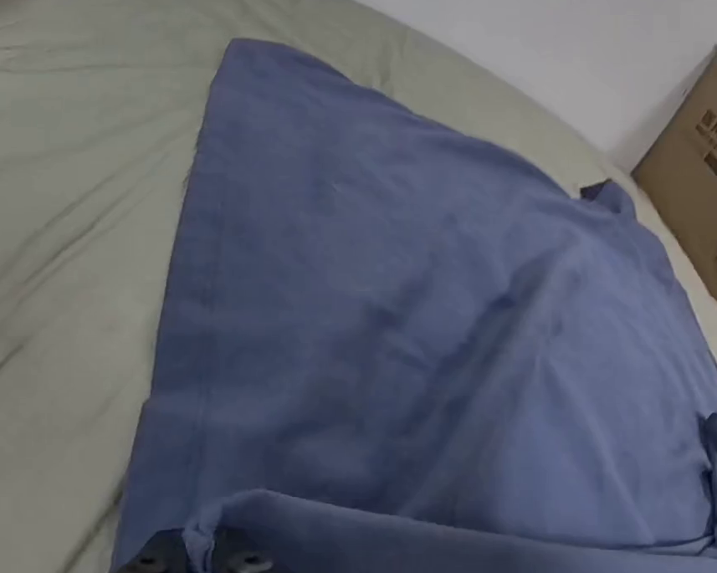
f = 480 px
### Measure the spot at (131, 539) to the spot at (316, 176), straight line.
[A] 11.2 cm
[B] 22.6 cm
[B]

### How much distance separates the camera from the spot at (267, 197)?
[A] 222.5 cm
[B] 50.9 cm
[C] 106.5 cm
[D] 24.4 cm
[D]

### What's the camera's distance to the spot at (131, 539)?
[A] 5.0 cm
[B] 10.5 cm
[B]

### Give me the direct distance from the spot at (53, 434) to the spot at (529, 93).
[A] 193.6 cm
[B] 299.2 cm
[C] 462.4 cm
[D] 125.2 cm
[D]

